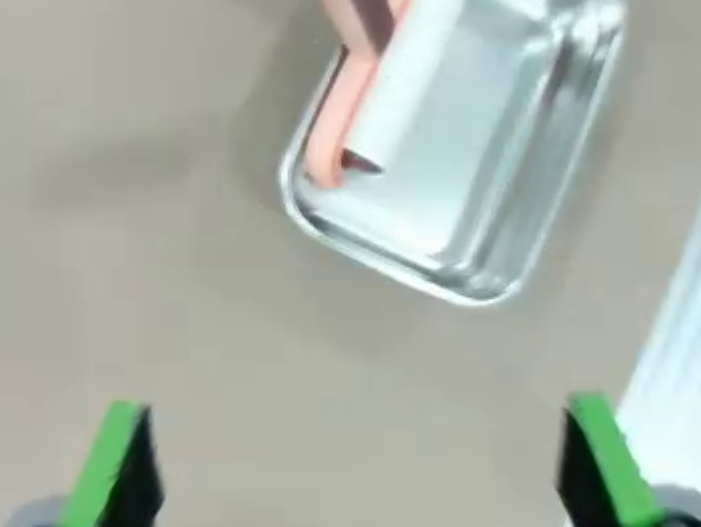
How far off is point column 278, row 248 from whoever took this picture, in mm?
373 mm
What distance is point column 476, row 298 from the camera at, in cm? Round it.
34 cm
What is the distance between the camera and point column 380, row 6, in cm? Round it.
28 cm
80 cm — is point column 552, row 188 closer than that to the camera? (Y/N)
Y
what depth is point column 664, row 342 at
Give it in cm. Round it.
58 cm
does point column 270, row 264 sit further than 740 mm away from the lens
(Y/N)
N
